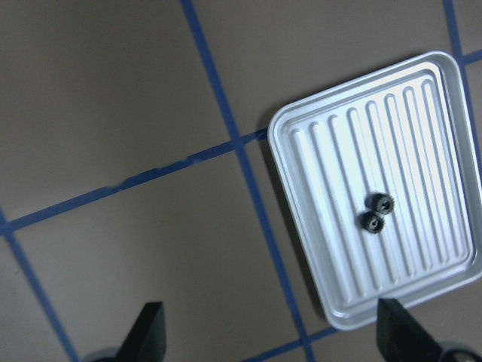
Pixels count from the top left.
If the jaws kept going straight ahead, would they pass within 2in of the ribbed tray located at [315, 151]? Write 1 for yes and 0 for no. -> 0
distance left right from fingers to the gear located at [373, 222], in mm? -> That's 125mm right.
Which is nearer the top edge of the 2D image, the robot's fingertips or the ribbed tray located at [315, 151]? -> The ribbed tray located at [315, 151] is nearer the top of the 2D image than the robot's fingertips.
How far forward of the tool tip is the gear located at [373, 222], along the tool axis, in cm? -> About 21.1cm along the axis.
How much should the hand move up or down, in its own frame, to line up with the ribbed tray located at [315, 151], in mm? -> You'd move 69mm up.
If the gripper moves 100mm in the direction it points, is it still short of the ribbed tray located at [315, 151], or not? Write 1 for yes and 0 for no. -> 1
